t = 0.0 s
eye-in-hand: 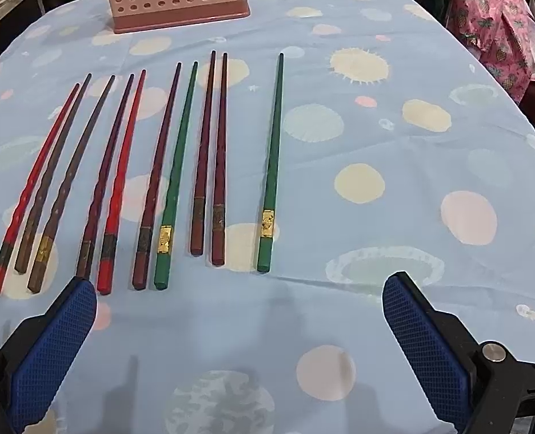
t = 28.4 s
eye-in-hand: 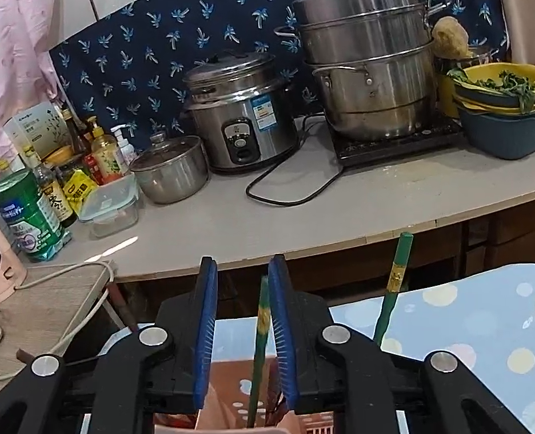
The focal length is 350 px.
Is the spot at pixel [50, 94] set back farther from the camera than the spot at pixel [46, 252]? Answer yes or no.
yes

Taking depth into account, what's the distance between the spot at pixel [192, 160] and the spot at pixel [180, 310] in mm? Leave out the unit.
737

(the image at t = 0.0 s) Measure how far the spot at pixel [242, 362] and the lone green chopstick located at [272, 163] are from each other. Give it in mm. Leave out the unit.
136

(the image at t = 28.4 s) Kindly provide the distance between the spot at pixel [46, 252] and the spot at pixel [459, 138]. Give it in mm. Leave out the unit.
945

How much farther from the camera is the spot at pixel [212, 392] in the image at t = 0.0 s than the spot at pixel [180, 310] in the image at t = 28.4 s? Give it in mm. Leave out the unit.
66

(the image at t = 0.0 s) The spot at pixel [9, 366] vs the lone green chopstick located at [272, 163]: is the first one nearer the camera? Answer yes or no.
yes

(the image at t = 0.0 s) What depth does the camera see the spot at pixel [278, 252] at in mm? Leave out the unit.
206

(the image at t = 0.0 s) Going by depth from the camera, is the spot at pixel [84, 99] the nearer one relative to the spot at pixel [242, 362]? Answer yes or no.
no

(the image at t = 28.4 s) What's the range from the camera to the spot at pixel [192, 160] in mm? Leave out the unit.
796

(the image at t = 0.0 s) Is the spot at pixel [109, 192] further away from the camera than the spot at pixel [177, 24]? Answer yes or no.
no

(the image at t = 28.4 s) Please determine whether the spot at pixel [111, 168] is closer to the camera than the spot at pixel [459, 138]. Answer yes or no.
no

